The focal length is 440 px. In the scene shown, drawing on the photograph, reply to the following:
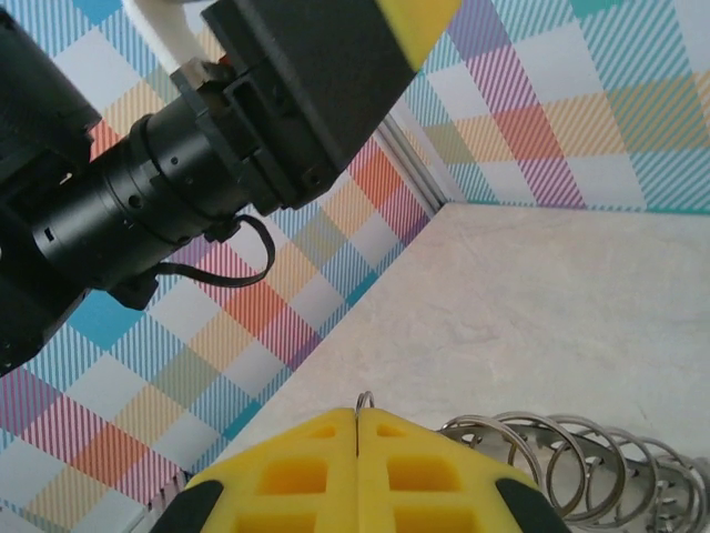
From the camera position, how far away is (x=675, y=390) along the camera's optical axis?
15.17 inches

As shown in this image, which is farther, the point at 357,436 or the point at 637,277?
the point at 637,277

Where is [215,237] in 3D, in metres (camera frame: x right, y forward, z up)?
(-0.064, 0.207, 0.015)

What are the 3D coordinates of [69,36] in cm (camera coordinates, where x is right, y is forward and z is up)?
(-40.0, 61.6, 33.1)

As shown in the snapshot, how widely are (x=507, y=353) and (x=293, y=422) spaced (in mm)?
352

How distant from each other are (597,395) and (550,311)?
0.430ft

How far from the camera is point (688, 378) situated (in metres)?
0.386

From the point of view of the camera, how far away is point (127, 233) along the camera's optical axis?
0.191 m

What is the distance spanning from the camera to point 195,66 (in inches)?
6.02

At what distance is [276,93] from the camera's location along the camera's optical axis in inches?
5.14

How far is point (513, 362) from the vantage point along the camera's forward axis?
513mm

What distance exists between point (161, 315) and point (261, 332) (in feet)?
0.588

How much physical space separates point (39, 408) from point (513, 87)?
843 millimetres

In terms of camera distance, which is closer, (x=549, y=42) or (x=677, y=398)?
(x=677, y=398)

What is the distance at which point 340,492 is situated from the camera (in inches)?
2.40

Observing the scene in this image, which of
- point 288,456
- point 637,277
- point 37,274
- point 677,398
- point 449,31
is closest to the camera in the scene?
point 288,456

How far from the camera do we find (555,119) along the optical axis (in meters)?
0.570
